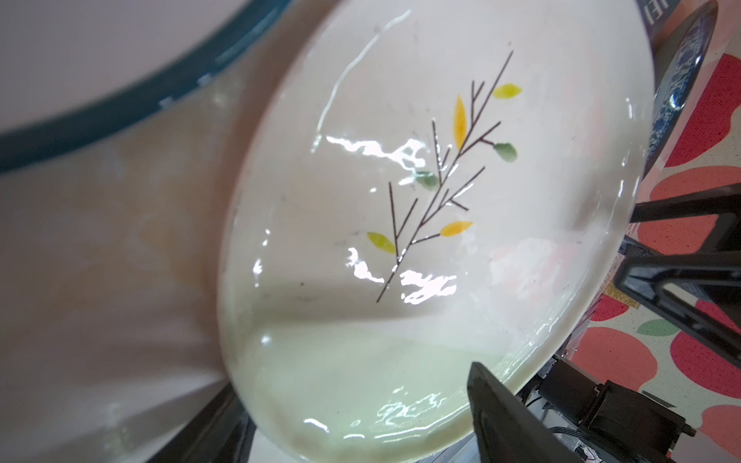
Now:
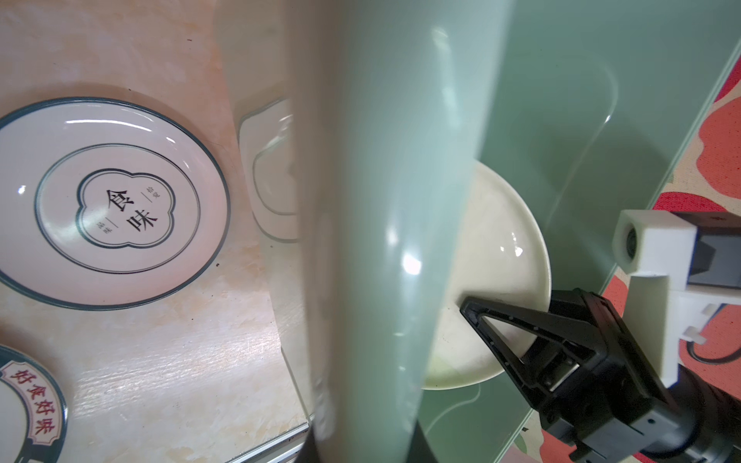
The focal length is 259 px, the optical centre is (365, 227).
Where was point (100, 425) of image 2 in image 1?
out of view
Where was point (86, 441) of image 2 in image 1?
out of view
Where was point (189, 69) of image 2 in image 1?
out of view
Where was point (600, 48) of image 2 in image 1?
out of view
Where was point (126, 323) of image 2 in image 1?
out of view
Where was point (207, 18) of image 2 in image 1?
out of view
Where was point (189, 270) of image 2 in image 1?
[178, 17]
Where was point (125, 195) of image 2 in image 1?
out of view
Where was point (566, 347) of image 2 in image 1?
moved
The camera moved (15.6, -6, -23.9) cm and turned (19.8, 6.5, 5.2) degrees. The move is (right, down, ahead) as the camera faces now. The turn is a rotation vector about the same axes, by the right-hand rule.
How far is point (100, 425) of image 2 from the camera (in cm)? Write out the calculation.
In image 1: out of view, so can't triangulate
Depth ≈ 25.4 cm
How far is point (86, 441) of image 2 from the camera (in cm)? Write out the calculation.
In image 1: out of view, so can't triangulate
Depth ≈ 24.8 cm
